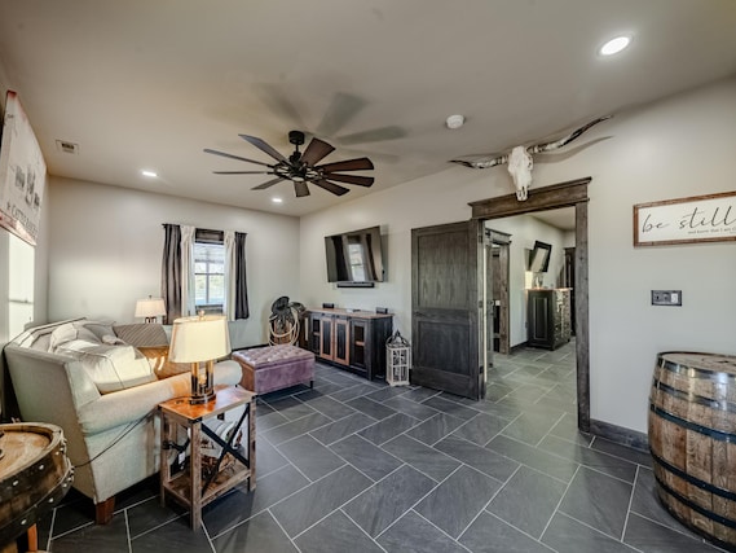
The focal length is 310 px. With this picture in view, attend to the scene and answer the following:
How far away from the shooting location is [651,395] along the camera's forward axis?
6.13ft

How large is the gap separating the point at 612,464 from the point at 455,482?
1.23 m

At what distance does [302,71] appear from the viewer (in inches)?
82.8

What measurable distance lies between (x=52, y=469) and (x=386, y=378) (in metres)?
3.56

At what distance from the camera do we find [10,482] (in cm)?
84

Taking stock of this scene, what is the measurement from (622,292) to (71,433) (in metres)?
3.94

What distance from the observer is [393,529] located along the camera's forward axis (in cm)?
171

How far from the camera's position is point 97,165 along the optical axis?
3918 millimetres

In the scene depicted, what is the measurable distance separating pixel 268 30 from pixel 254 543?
2.82 m

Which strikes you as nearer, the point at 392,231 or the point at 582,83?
the point at 582,83

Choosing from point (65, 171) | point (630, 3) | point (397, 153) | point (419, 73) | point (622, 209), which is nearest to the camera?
point (630, 3)

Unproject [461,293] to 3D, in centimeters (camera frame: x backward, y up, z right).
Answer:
(-361, -20, 113)

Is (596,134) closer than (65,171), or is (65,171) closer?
(596,134)

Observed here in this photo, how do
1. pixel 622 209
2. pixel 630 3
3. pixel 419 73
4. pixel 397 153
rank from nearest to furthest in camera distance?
pixel 630 3 → pixel 419 73 → pixel 622 209 → pixel 397 153

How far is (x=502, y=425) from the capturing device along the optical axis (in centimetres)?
286

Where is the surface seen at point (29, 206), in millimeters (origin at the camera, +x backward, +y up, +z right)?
(-2596, 559, -2697)

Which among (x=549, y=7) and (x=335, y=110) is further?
(x=335, y=110)

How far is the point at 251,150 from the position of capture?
335cm

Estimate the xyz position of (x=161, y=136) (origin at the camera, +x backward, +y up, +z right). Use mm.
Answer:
(-3119, 1374, -2017)

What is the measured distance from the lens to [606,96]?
2246 millimetres

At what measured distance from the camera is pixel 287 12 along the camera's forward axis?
1657 millimetres

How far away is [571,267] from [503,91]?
694cm

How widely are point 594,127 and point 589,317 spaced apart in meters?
1.69
